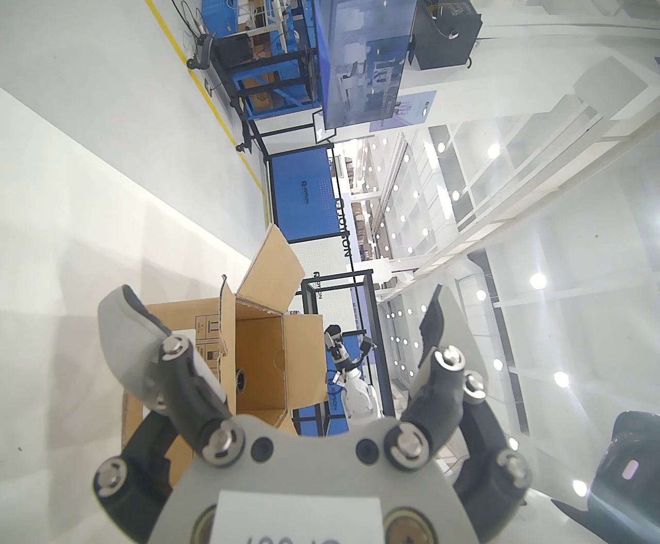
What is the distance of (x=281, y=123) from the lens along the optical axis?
3.318 meters

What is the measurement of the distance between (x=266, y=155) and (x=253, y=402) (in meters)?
3.898

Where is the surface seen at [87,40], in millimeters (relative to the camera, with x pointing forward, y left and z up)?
(937, 1003, 1038)

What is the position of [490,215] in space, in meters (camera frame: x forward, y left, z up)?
(4.304, -3.121, 1.086)

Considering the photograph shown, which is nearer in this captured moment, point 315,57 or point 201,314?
point 201,314

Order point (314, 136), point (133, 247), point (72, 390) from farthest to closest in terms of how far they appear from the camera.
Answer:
point (314, 136) > point (133, 247) > point (72, 390)

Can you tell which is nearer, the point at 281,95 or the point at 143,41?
the point at 143,41

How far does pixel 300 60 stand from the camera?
221.5cm

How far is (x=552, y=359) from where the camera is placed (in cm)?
404.3

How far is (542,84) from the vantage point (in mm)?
3007

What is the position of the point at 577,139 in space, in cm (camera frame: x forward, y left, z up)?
(324.9, -382.4, 199.8)

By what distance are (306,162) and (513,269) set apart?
14.144ft

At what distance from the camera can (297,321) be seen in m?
0.649

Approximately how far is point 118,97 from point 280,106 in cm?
227.9

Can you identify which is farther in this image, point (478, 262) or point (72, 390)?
point (478, 262)

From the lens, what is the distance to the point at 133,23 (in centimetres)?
123.7

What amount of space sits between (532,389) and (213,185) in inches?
238.32

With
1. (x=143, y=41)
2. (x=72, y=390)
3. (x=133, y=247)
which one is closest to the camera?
(x=72, y=390)

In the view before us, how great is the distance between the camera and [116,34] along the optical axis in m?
1.110

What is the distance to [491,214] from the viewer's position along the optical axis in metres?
4.277

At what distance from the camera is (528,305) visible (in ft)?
14.418

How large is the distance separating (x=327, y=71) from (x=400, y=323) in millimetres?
5709

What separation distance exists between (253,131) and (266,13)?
122.9cm
